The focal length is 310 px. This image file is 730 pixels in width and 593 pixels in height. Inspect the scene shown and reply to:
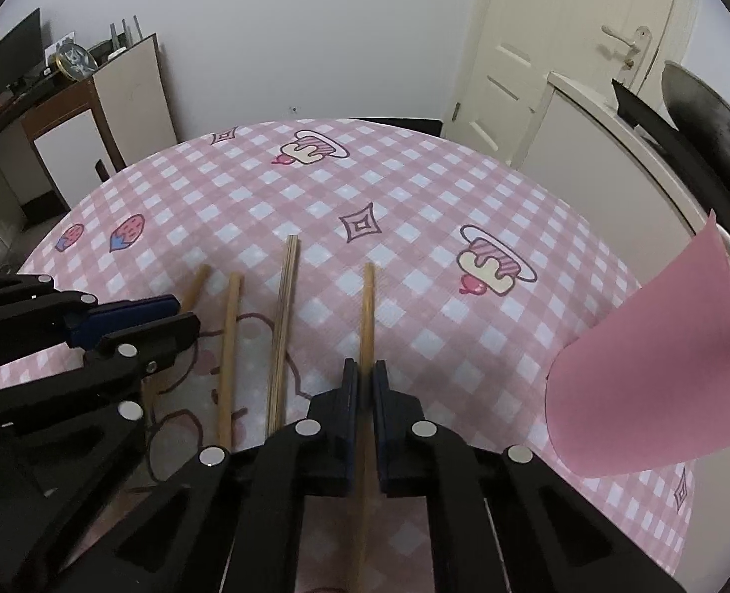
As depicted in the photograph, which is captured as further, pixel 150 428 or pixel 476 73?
pixel 476 73

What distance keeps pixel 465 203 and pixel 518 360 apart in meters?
0.110

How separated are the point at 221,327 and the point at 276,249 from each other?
0.051m

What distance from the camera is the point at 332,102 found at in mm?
1269

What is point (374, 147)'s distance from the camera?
0.218 metres

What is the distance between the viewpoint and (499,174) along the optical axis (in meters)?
0.221

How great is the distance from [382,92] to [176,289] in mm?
1514

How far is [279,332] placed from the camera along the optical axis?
13.3 centimetres

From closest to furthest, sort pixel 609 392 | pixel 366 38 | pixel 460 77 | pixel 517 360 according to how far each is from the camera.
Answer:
pixel 609 392 → pixel 517 360 → pixel 366 38 → pixel 460 77

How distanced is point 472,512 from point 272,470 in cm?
4.6

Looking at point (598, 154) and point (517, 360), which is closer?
point (517, 360)

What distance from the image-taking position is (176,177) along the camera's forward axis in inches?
7.21

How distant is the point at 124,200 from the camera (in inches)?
6.62

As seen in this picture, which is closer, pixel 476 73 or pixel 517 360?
pixel 517 360

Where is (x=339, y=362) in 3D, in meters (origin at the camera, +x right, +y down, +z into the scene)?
(-0.011, 0.028, 0.130)

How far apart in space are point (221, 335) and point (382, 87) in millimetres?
1520

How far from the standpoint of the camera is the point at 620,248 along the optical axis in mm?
282

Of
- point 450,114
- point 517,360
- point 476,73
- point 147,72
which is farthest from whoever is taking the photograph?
point 450,114

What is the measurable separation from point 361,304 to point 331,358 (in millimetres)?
30

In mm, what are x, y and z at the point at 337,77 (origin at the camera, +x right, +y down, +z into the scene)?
(-122, -1006, 1152)

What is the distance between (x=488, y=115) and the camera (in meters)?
1.109

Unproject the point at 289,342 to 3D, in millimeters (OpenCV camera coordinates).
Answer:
(-33, 20, 132)

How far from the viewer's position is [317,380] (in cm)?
12.4
